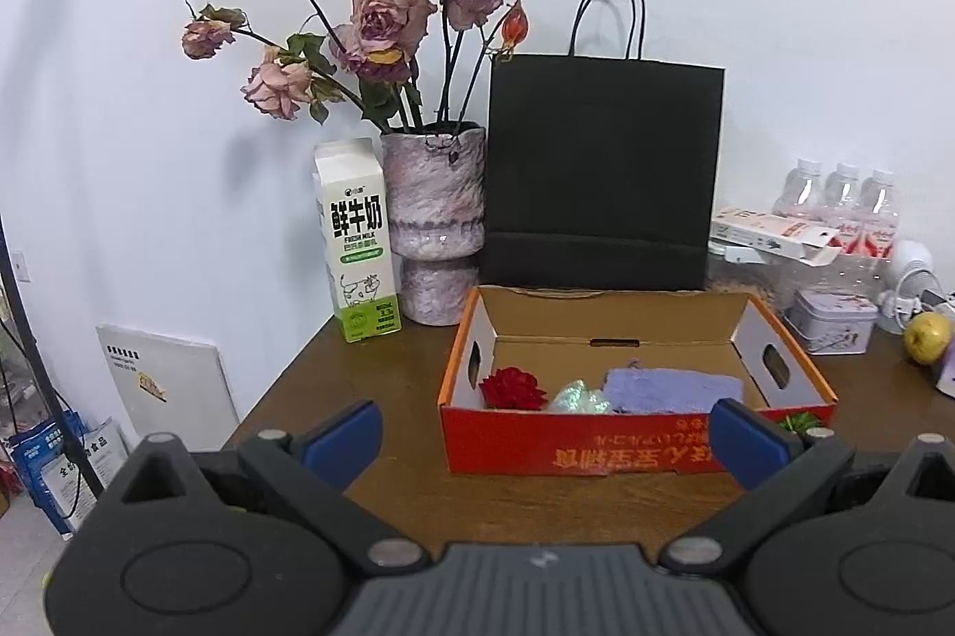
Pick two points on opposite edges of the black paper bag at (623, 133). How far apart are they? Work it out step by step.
Real span ≈ 24.8 cm
Edges: (489, 125), (718, 140)
Span in pixels = √((718 - 489)² + (140 - 125)²) = 229 px
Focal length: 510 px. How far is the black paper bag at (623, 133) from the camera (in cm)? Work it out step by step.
Depth = focal length · real span / span in pixels = 510 · 24.8 / 229 = 55.2 cm
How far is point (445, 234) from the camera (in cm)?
57.7
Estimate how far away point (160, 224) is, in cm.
73.9
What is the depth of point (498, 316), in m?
0.589
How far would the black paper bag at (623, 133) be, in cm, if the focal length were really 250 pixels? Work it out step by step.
Depth = focal length · real span / span in pixels = 250 · 24.8 / 229 = 27.1 cm
